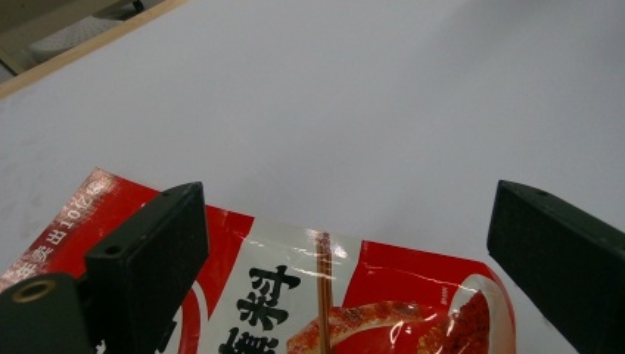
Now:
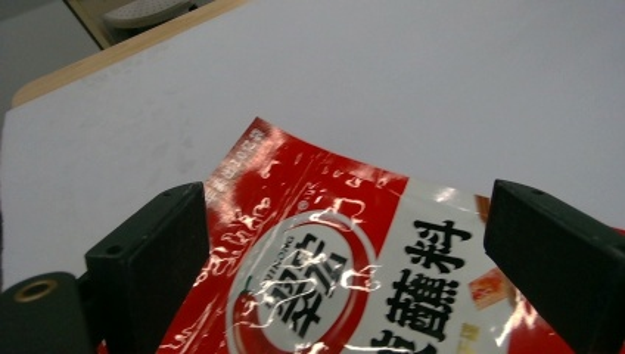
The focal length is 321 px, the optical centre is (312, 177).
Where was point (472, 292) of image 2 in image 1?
[288, 351]
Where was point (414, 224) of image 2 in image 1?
[250, 273]
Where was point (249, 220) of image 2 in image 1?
hidden
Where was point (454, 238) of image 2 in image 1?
[283, 286]
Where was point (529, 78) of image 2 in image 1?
[390, 92]
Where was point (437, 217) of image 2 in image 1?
[272, 262]
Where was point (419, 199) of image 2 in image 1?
[260, 242]
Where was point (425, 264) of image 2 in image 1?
[251, 321]
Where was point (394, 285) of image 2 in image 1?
[220, 349]
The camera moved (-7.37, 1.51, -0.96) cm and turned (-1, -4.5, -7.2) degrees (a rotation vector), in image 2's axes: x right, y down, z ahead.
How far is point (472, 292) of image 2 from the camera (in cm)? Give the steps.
Match in image 1: (288, 351)
Lens distortion: small
With the camera's turn undone = (288, 351) rotated by (1, 4.5, 7.2) degrees = (292, 340)
Disparity in x = 292 − 472 = -180 px
Pixels from centre = 292 − 312 = -20 px
Depth = (focal length × move right − pixels from centre × move ahead) ÷ disparity = (321 × (-7.37) − (-20) × (-0.96)) ÷ (-180) = (-2365.77 − 19.2) ÷ (-180) = -2384.97 ÷ (-180) = 13.2 cm
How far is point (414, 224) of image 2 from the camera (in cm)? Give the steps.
Match in image 1: (250, 273)
Lens distortion: small
With the camera's turn undone = (250, 273) rotated by (1, 4.5, 7.2) degrees = (265, 259)
Disparity in x = 265 − 414 = -149 px
Pixels from centre = 265 − 312 = -47 px
Depth = (focal length × move right − pixels from centre × move ahead) ÷ disparity = (321 × (-7.37) − (-47) × (-0.96)) ÷ (-149) = (-2365.77 − 45.12) ÷ (-149) = -2410.89 ÷ (-149) = 16.2 cm
